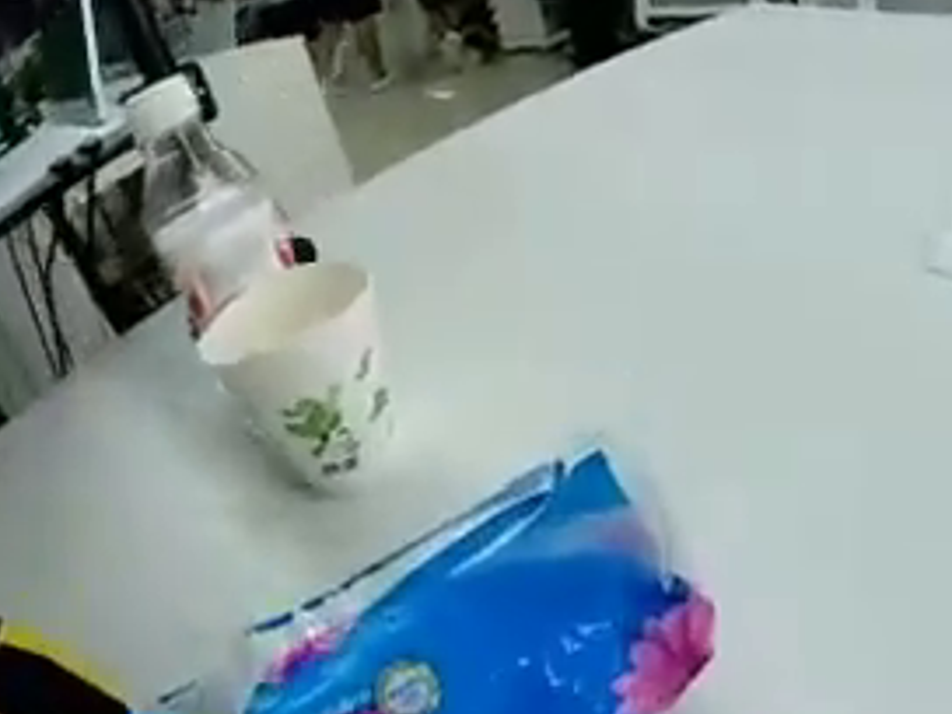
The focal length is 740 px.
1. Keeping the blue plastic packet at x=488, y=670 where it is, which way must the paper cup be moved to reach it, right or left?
right
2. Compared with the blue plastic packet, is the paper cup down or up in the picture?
up
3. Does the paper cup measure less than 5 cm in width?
no
